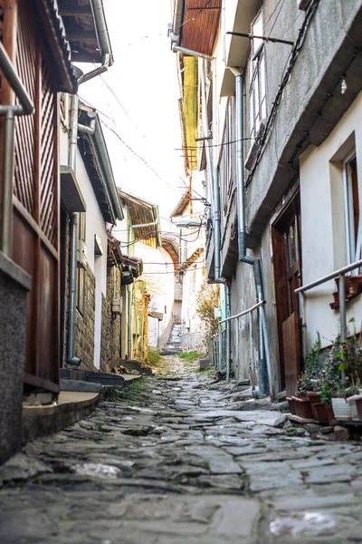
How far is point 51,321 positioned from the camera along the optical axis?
4711 mm

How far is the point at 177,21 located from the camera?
1322cm

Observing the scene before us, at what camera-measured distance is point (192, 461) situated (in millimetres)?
3318

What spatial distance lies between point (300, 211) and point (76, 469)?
4216 millimetres

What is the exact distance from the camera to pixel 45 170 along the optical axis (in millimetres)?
4941

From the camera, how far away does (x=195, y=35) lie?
43.9ft

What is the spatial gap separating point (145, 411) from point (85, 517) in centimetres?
432

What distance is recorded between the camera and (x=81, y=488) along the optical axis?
264 centimetres

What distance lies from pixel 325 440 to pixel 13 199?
101 inches

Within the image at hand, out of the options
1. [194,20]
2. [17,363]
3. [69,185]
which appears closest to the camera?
[17,363]

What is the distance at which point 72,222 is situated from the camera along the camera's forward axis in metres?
8.75

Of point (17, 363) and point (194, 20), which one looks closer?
point (17, 363)

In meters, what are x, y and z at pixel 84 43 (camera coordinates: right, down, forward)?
(-1.27, -3.01, 7.97)

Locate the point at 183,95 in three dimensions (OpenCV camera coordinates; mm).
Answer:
(77, -5982, 20578)

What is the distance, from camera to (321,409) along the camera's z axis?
442 centimetres

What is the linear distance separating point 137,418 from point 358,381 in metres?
2.34

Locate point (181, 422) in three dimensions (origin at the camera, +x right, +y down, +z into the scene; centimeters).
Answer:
(0, 134, 537)

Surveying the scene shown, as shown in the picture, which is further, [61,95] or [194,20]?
[194,20]

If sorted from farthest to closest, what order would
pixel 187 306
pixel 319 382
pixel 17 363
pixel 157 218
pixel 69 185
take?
1. pixel 187 306
2. pixel 157 218
3. pixel 69 185
4. pixel 319 382
5. pixel 17 363

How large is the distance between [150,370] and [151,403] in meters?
8.83

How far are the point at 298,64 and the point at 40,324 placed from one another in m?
3.24

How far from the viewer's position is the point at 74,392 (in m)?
6.30
